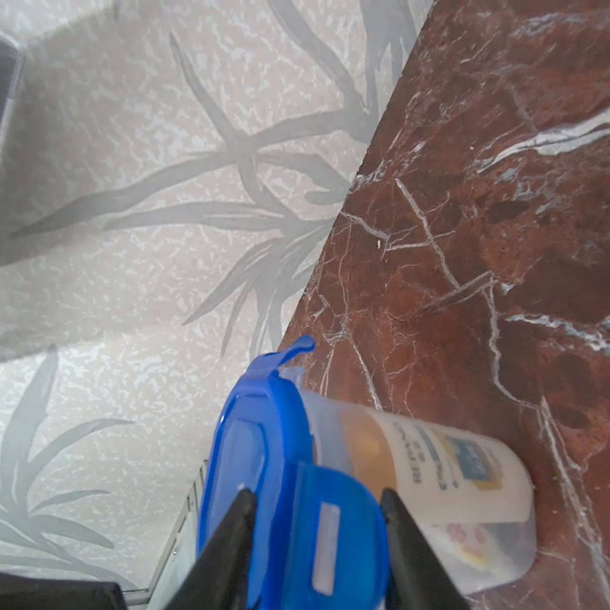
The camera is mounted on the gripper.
approach-axis distance from the jaw tips to the plastic container seen at (x=417, y=464): 0.031m
the lid clip seen at (x=337, y=523) sideways correction: right 0.005m
side offset from the gripper to the plastic container seen at (x=417, y=464): right 0.040m
the lid clip seen at (x=337, y=523) depth (from camera): 0.078m
